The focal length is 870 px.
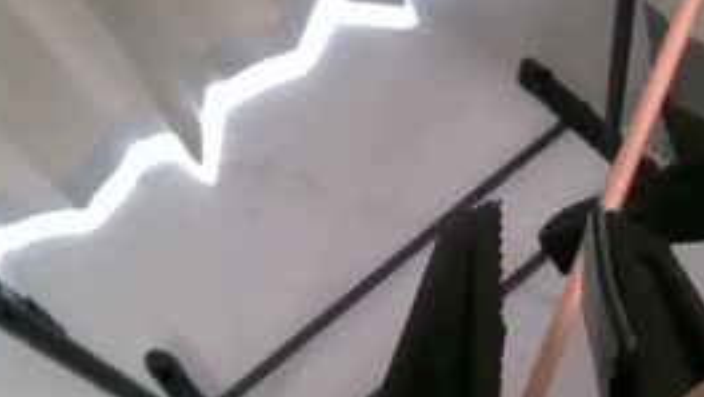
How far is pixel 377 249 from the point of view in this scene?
1337 mm

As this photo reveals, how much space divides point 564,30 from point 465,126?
0.795 feet

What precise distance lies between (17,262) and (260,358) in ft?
1.390

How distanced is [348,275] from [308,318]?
88 millimetres

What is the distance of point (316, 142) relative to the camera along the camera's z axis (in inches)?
56.87

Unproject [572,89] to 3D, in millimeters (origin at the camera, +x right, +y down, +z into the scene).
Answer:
(361, -178, 1396)

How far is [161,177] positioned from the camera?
1.453 metres

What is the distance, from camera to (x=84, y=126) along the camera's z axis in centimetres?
140.4

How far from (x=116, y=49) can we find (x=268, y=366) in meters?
0.507

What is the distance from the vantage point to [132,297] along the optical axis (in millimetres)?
1363

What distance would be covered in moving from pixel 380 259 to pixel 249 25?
44.4 centimetres

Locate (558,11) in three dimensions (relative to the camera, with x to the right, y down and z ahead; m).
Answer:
(0.354, -0.316, 1.465)

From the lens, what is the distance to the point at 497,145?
4.530ft

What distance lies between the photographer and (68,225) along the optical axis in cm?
143.4

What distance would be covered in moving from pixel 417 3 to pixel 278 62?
25.9 centimetres

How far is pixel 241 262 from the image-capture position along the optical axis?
4.478 feet

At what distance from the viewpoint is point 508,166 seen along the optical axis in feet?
4.435

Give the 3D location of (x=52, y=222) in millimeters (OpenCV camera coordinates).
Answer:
(-463, 41, 1438)
